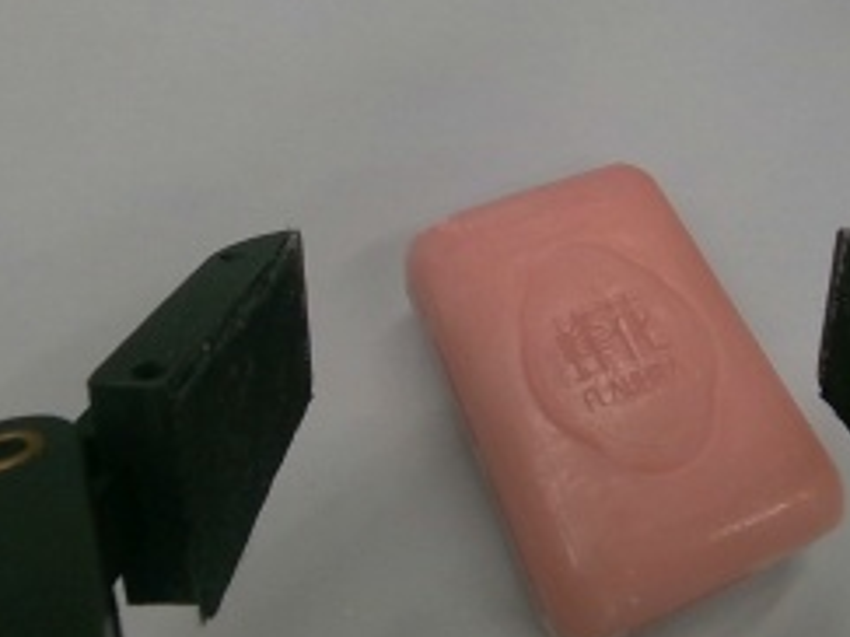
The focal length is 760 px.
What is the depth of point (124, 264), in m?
0.167
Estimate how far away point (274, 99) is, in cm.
19.3
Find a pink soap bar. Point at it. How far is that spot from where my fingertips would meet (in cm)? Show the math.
Where the fingertips would meet: pixel (555, 278), depth ≈ 11.2 cm
Pink soap bar: pixel (652, 456), depth ≈ 12.0 cm
Forward = object depth - fingertip depth = 12.0 - 11.2 = 0.8 cm
Right of the fingertips ≈ 1.6 cm
Down from the fingertips ≈ 2.9 cm
Distance = √(forward² + right² + down²) = √(0.8² + 1.6² + 2.9²) = 3.4 cm
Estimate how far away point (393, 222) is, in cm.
17.4
